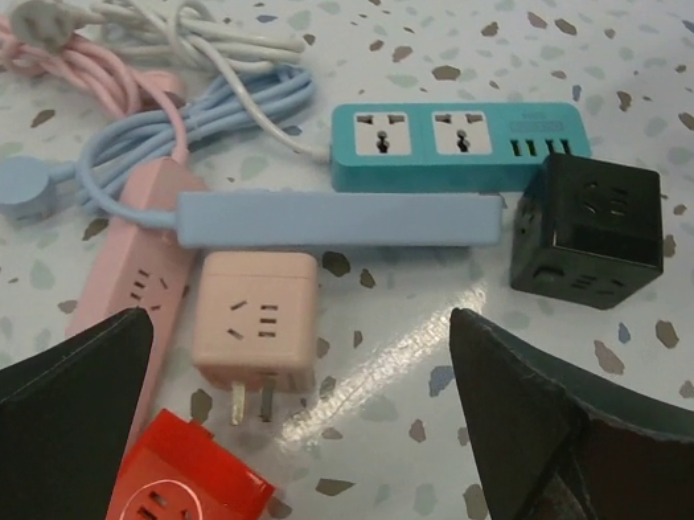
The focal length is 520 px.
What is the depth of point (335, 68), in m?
0.386
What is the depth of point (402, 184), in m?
0.325
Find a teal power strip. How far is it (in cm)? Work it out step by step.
Position in the image: (405, 147)
Endpoints: (332, 148), (590, 148)
Size in the image = 590 − 332 = 258 px
True size ≈ 15.8 cm
Depth = focal length × true size ÷ size in the image = 520 × 15.8 ÷ 258 = 31.8 cm
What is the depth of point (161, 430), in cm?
21.0
